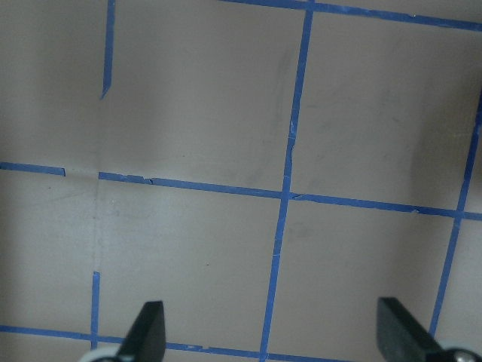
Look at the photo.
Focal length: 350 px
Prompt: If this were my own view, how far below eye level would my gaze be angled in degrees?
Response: 80

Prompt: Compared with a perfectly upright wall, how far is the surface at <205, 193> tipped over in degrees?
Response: 90

